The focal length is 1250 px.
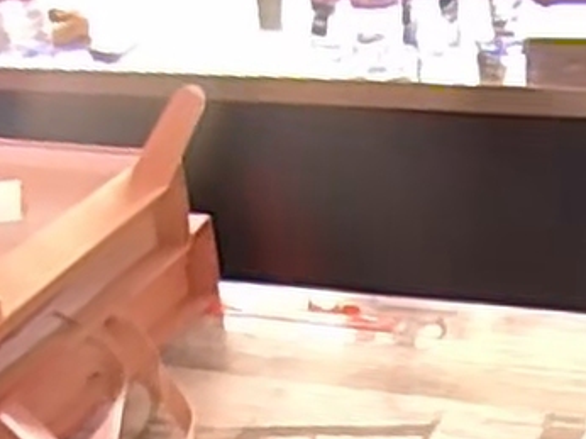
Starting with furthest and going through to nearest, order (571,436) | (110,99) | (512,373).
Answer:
(110,99) > (512,373) > (571,436)

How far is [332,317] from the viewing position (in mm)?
1069

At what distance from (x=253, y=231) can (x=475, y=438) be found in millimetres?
1449

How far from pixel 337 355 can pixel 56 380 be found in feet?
0.78

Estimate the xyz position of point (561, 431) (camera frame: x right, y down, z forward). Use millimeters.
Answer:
(183, 144, 843)

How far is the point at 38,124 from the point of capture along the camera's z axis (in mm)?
1707

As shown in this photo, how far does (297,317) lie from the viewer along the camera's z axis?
1.08 meters

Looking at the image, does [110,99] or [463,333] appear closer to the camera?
[463,333]

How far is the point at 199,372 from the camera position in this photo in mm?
992

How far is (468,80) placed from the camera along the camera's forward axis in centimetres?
144.1

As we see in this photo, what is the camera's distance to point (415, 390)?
92.9 centimetres

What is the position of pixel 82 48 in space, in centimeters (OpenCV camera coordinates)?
(-27.5, -22.4, 166.3)

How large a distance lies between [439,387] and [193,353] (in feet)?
0.71

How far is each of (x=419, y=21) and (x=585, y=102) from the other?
215 mm

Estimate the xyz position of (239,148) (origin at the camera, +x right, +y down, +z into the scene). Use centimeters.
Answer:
(-9.5, -12.8, 226.0)

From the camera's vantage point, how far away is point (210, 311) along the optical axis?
1.09 m

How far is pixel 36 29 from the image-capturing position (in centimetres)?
156.8

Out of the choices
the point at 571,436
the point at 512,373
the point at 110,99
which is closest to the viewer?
the point at 571,436

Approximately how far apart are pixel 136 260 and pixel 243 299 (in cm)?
12.2

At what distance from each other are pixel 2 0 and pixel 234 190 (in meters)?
0.79

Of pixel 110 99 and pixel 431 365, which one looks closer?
pixel 431 365

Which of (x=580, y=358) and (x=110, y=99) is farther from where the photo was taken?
(x=110, y=99)

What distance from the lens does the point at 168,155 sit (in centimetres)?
94.9
